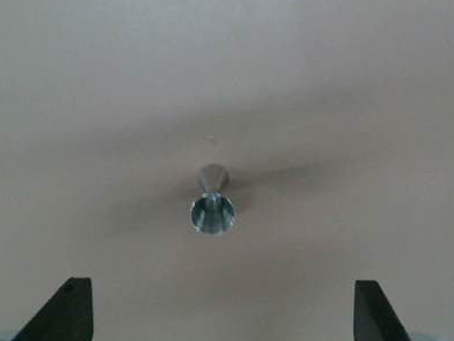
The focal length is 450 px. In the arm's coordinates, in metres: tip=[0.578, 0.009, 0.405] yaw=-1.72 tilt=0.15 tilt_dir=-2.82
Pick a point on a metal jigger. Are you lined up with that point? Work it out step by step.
Metal jigger: pixel (212, 211)
Going straight down, the gripper lands at: (223, 95)
Gap right in the image ≈ -0.016 m
Gap up in the image ≈ -0.115 m
Image right, in the arm's axes = (cos(yaw), sin(yaw)) = (cos(-1.72), sin(-1.72)) = (-0.149, -0.989)
Image up, in the arm's axes = (-sin(yaw), cos(yaw)) = (0.989, -0.149)
Move = gap right * image right + gap up * image up = -0.016 * (-0.149, -0.989) + (-0.115) * (0.989, -0.149) = (-0.111, 0.033) m
Goal = tip + move = (0.578, 0.009) + (-0.111, 0.033) = (0.467, 0.042) m
Distance to move = sqrt((-0.111)^2 + 0.033^2) = 0.116 m
Lined up (within 0.02 m)? 0.116 >= 0.02, so no
